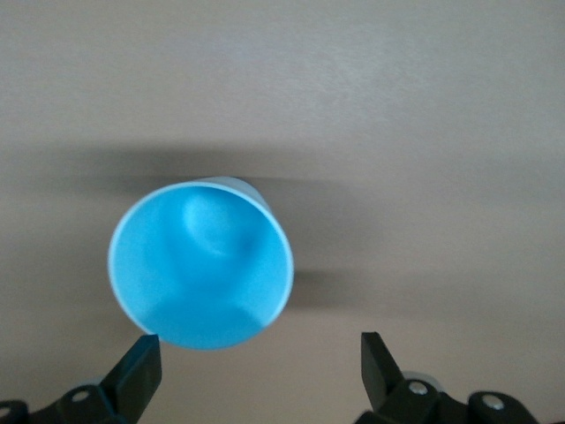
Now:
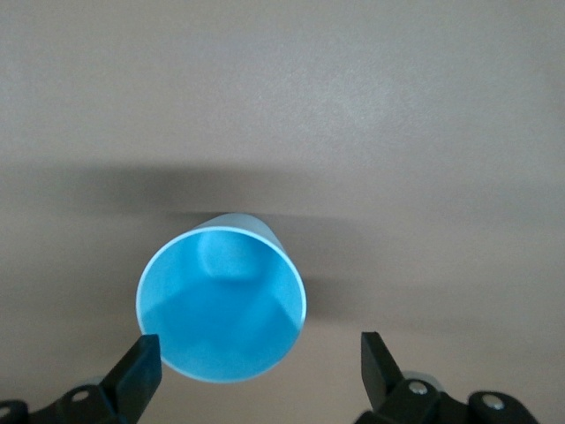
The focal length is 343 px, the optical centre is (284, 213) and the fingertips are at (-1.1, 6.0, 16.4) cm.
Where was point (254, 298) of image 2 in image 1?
[244, 268]
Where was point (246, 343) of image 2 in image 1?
[232, 310]
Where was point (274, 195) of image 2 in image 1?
[271, 173]
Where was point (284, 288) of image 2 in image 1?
[273, 259]
